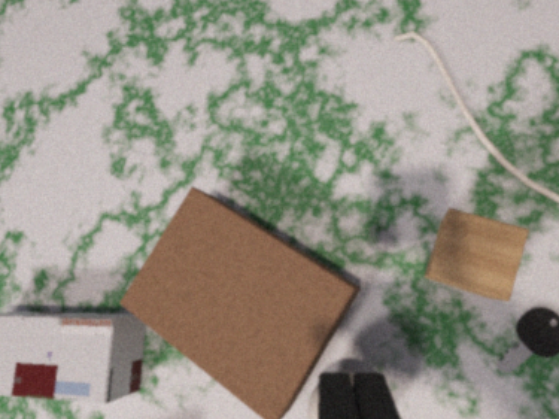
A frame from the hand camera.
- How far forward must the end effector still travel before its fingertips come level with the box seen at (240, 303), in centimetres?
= 8.6
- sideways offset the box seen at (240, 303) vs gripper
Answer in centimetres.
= 5.4 to the left
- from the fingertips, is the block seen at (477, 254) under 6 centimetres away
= No.
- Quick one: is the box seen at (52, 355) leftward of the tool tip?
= Yes.
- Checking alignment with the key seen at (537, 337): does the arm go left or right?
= right
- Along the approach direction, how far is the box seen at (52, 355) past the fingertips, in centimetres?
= 10.6
